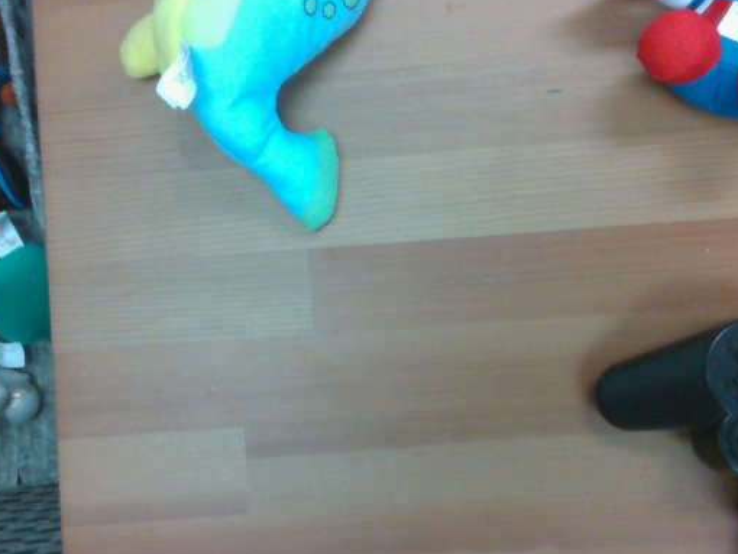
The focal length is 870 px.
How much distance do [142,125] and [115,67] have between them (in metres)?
0.032

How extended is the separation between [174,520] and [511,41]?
28.2 cm

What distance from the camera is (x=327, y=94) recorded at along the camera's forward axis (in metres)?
0.428

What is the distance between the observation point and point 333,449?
0.417 metres

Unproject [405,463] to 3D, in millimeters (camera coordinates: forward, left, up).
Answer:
(417, -18, -89)

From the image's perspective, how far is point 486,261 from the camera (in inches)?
16.66

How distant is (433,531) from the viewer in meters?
0.415

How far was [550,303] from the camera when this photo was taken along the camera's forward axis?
0.422 meters

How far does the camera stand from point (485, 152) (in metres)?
0.426

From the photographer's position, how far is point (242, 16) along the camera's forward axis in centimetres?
36.4

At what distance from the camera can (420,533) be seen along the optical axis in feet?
1.362

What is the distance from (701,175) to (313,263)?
190mm

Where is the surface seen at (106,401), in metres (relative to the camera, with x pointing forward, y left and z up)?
(0.419, 0.126, -0.060)

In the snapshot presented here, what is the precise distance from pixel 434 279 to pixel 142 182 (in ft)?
0.490

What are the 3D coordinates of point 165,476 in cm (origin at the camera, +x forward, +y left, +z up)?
(41.7, 9.7, -9.5)

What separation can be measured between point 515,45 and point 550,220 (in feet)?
0.285

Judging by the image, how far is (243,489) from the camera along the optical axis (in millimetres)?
416

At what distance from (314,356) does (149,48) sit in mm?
164
